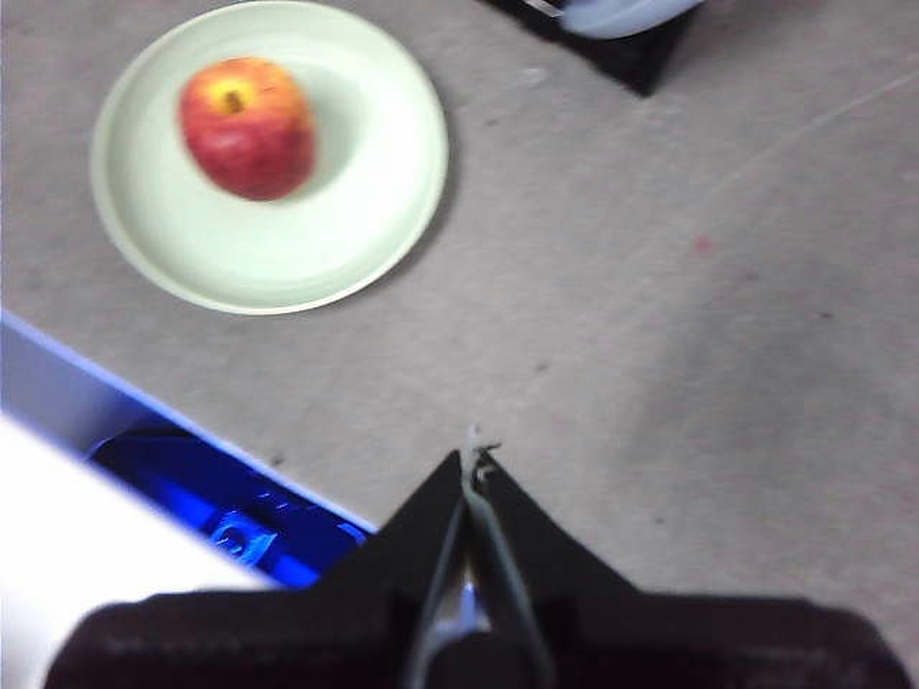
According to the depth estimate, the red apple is 33.4 centimetres from the camera.
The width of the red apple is 6.6 centimetres.
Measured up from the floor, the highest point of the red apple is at 6.9 centimetres.
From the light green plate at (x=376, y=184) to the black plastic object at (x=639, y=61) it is 18.5 centimetres.
